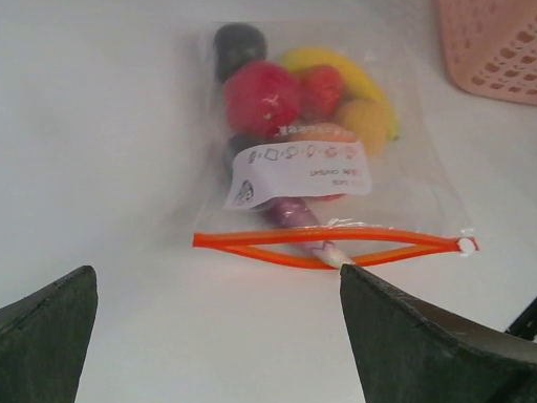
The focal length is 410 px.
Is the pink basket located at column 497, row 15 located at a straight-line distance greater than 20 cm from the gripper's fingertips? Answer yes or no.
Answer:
Yes.
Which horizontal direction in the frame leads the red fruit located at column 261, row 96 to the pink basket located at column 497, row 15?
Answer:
Right.
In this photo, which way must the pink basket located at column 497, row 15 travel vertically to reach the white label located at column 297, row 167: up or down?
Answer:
Down.
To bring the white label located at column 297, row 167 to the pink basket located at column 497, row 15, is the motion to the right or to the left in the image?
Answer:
Right.
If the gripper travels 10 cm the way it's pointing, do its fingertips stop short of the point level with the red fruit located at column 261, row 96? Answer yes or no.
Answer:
Yes.
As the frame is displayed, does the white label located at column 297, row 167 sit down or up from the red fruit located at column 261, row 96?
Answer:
Down.
